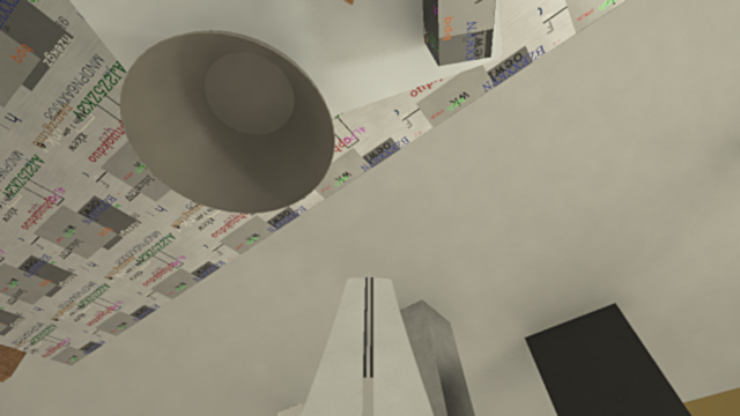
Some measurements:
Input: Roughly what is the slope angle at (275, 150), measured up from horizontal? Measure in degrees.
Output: 58°
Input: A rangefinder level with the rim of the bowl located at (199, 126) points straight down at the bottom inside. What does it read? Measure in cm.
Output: 9.9 cm
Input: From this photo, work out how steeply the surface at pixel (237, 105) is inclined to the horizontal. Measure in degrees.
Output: 0°
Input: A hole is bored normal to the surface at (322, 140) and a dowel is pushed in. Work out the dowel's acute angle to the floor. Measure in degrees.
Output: 24°
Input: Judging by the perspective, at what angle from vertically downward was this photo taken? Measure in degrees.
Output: 42°
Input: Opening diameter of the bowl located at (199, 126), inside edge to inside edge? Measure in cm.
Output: 20.1 cm
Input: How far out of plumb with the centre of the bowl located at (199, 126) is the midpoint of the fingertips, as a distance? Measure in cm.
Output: 14.6 cm
